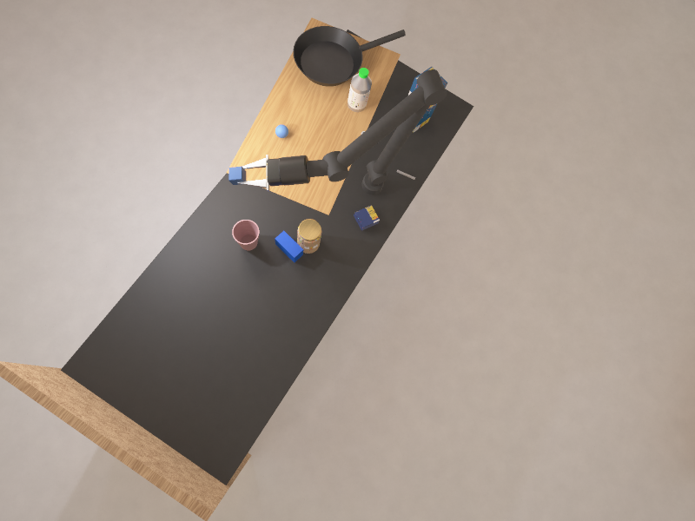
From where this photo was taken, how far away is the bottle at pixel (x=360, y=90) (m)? 1.42 m
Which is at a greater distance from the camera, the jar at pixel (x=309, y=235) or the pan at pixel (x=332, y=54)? the pan
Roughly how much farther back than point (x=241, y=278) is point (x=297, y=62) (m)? 0.20 m
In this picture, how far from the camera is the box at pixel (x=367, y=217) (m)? 1.39 m
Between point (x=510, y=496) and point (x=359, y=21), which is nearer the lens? point (x=510, y=496)
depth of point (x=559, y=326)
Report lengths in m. 2.10 m
